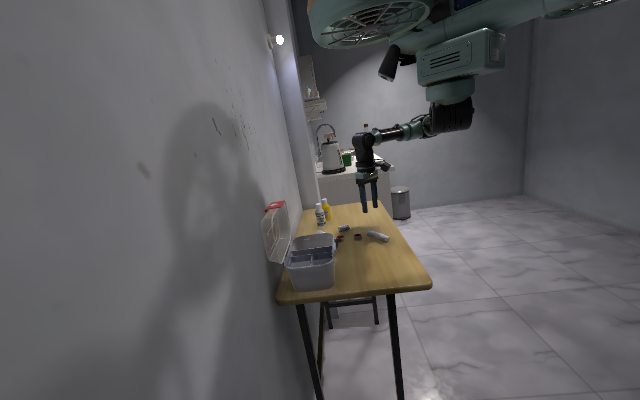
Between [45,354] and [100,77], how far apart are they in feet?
0.851

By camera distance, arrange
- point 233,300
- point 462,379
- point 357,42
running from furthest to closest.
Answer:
point 462,379
point 357,42
point 233,300

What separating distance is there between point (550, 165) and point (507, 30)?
154.3 centimetres

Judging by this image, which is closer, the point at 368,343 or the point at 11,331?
the point at 11,331

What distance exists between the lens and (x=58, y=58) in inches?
8.90

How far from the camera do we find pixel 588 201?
2.380 metres

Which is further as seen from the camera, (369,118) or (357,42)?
(369,118)

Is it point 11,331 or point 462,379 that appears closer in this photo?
point 11,331

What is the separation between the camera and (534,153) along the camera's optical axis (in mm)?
2940

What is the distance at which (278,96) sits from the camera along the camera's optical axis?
1.241 m

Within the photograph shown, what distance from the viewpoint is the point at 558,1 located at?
461 millimetres

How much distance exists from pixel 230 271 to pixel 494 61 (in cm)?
72.6

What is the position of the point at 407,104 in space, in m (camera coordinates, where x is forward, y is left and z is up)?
(2.971, -1.039, 1.134)

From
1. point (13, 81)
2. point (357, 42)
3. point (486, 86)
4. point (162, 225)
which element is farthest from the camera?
point (486, 86)

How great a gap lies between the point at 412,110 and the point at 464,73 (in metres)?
2.659

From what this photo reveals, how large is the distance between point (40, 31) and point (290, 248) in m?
0.687

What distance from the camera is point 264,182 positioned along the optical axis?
0.799m

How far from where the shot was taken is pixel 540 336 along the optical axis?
1.328 meters

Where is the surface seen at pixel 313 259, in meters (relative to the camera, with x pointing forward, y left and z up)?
(0.760, 0.020, -0.181)

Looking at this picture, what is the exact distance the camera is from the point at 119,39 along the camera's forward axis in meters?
0.299

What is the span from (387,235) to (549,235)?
2.182 meters

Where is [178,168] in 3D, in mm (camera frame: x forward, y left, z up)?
(375, 212, 47)

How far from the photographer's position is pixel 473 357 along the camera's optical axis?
4.194ft
